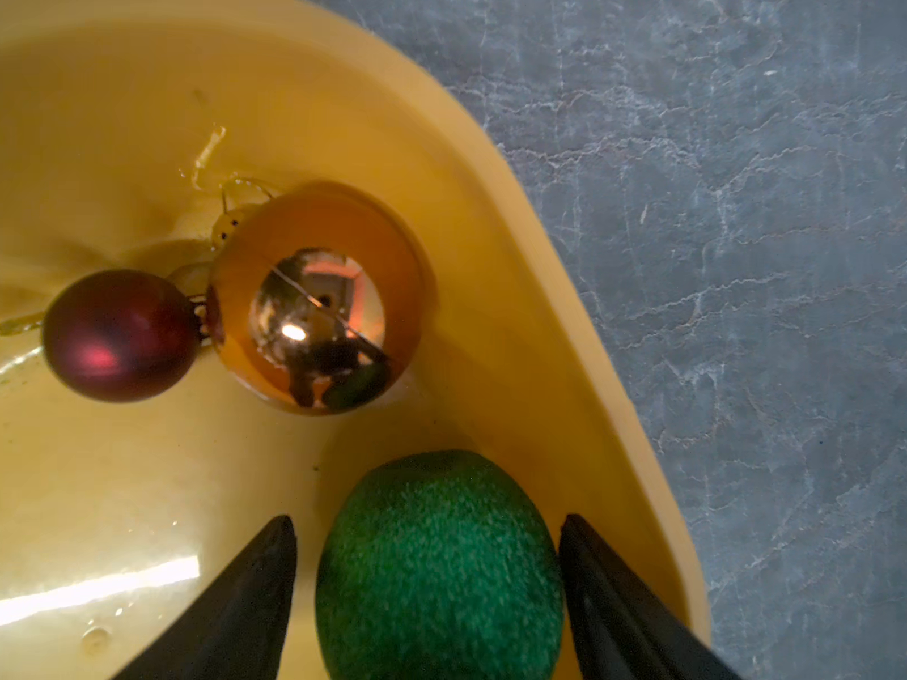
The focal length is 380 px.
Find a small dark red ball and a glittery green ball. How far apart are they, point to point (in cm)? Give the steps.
Small dark red ball: at (119, 327), depth ≈ 7.9 cm
Glittery green ball: at (440, 586), depth ≈ 7.7 cm
Difference across the image ≈ 8.2 cm
Depth difference = 7.9 - 7.7 = 0.2 cm
Straight-line distance = sqrt(difference across the image^2 + depth difference^2) = sqrt(8.2^2 + 0.2^2) = 8.2 cm
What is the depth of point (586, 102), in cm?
14.5
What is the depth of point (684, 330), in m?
0.163
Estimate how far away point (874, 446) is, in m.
0.212
